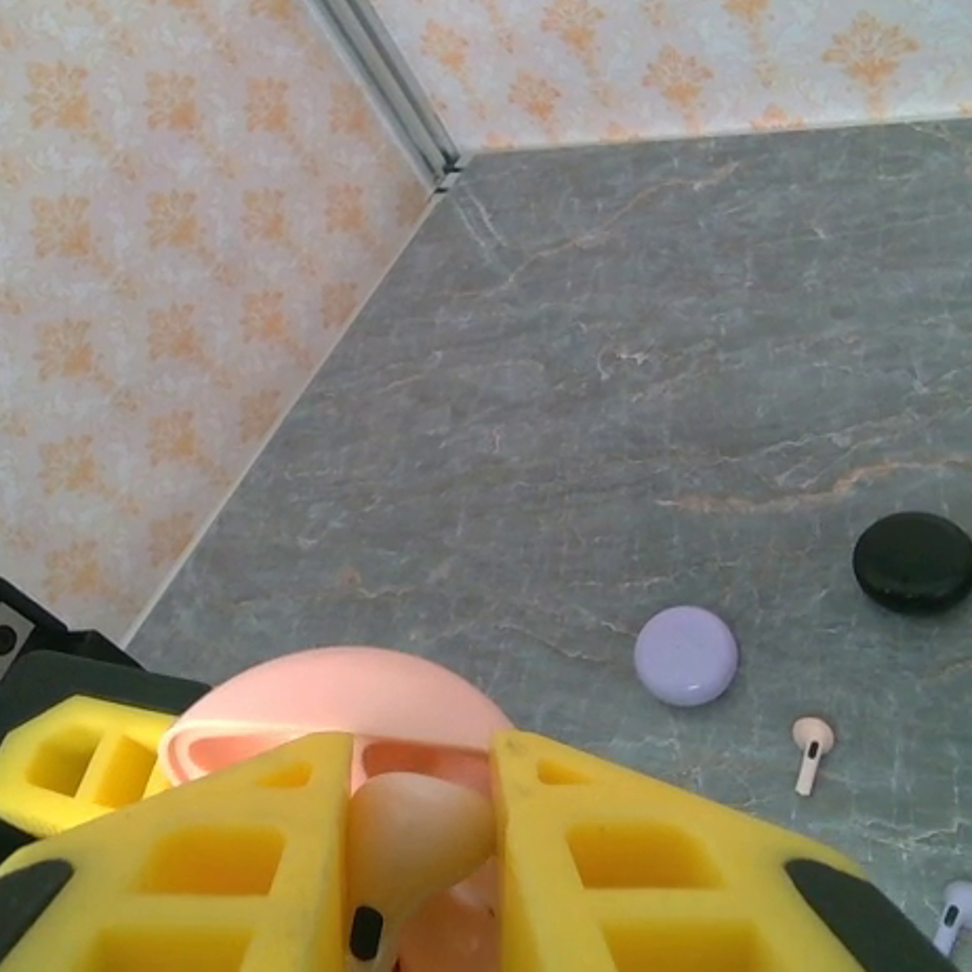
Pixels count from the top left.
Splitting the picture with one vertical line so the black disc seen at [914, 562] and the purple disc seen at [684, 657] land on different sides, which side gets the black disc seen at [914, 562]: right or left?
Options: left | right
right

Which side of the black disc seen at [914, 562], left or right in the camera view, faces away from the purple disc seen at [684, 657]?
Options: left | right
right

